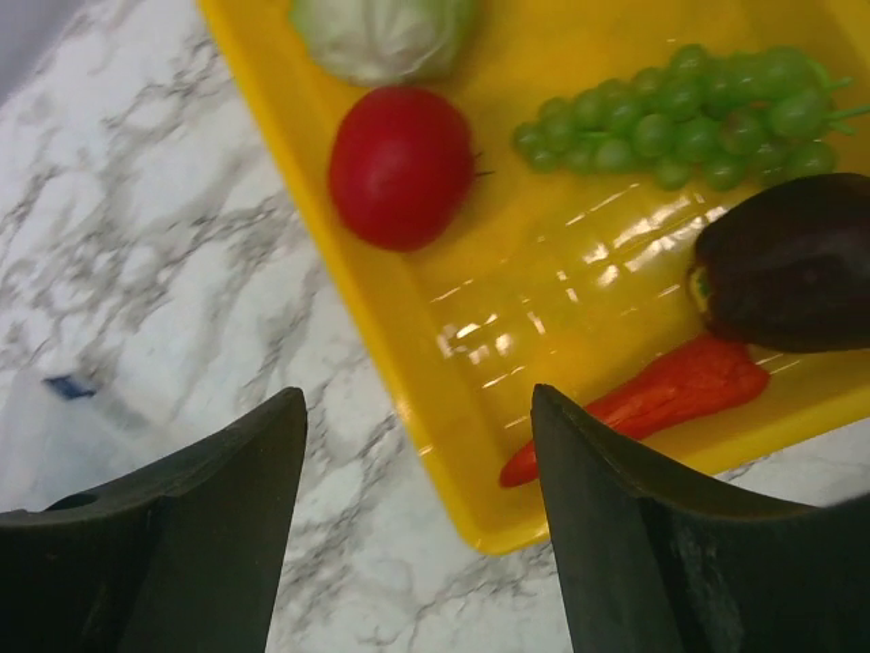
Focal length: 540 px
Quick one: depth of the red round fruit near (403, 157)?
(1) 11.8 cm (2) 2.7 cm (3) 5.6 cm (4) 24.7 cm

4

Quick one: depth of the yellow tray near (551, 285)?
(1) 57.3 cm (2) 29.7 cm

2

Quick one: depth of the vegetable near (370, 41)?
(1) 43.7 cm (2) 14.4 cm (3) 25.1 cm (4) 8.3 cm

3

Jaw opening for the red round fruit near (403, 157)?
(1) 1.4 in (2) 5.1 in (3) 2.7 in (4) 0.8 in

3

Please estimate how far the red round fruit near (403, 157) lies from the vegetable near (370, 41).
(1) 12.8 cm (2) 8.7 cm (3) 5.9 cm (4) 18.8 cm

3

